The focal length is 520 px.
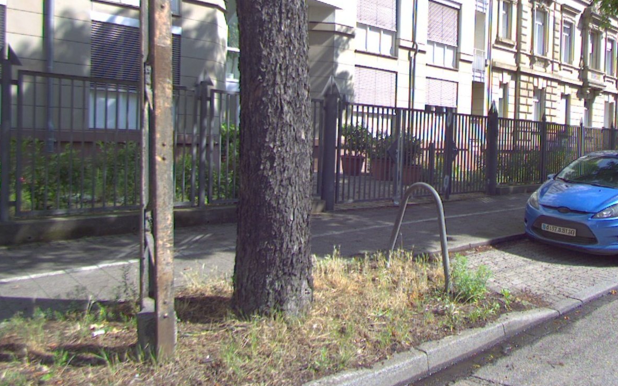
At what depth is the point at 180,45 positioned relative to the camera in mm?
3081

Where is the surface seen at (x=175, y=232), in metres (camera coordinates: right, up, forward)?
(-1.78, -0.50, 7.42)

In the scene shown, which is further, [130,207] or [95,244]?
[130,207]

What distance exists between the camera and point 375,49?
18.2 metres

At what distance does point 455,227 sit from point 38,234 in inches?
225

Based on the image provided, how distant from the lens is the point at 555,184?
7493 millimetres

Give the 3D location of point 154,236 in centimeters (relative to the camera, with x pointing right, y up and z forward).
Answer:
(-199, -53, 718)

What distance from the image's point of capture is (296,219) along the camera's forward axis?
856 cm

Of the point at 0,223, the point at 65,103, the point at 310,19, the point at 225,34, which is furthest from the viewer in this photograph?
the point at 225,34

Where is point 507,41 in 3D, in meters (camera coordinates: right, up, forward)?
(9.19, 6.72, 22.90)

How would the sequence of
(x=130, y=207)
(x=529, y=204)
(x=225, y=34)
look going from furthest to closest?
(x=225, y=34), (x=130, y=207), (x=529, y=204)

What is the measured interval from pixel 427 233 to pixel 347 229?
1197 millimetres

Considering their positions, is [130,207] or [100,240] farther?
[130,207]

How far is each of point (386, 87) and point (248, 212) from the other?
50.6ft

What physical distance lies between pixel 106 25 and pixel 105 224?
7.27 m

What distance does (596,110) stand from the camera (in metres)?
29.1

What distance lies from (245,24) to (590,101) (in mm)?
31101

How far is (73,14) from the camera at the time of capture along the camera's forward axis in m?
12.2

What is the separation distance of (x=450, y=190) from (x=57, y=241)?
357 inches

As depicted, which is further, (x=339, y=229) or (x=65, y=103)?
(x=65, y=103)

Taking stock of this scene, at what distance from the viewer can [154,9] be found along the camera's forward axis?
311 cm

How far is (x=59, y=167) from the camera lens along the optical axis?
12.4m

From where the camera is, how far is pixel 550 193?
23.7 ft
